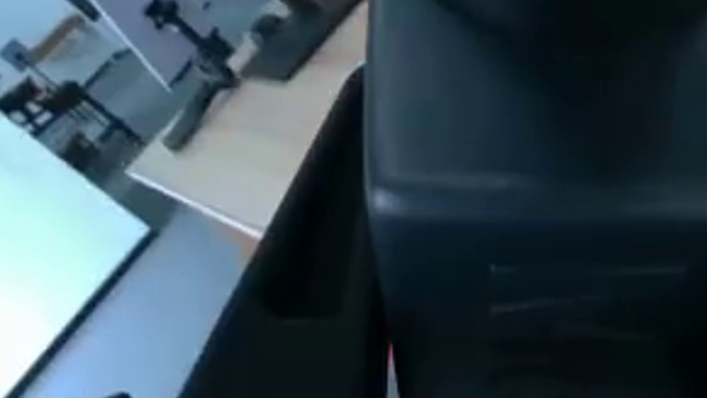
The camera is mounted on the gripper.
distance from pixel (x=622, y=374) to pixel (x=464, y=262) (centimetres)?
about 2.9 cm
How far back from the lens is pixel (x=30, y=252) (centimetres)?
about 367.9 cm
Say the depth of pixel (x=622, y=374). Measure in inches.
about 3.5 in
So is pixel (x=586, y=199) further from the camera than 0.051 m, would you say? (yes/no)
yes
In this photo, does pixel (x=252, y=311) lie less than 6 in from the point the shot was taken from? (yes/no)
yes
